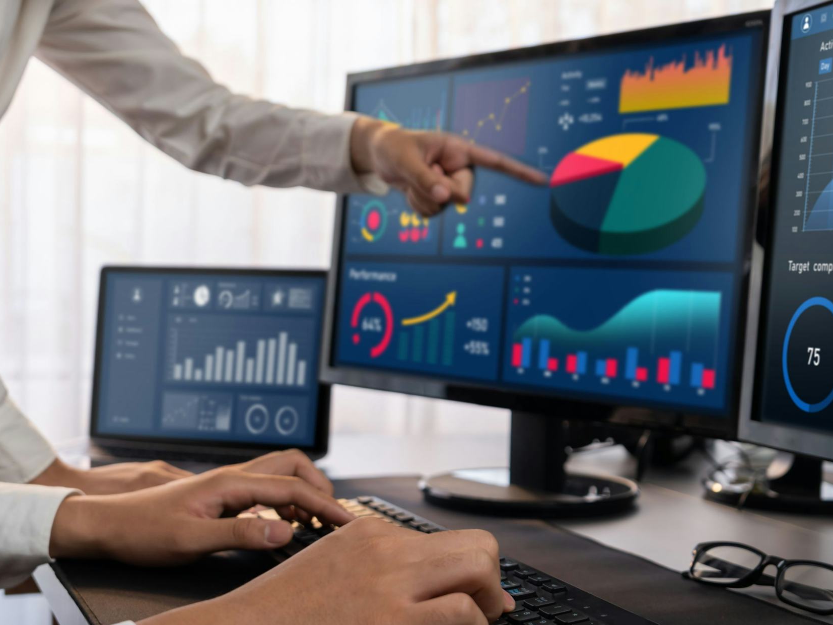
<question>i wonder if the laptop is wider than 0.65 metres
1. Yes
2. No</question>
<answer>2.</answer>
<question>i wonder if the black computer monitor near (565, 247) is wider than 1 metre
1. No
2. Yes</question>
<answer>1.</answer>
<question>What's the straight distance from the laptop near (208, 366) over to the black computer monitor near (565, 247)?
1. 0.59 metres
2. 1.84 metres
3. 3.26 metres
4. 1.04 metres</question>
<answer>1.</answer>
